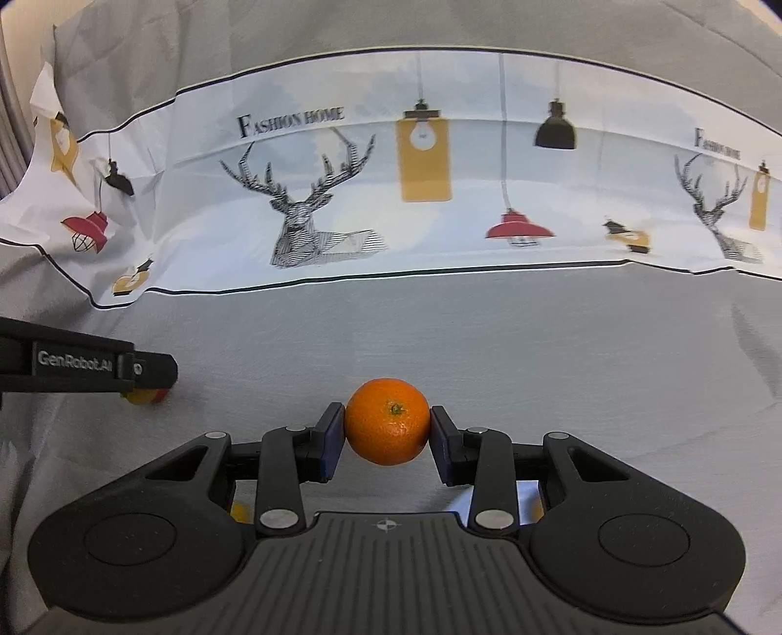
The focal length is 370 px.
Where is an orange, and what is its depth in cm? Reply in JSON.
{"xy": [387, 420], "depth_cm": 12.6}
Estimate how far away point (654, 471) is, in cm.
20.7
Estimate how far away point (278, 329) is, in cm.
32.1
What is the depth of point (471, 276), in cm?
34.6
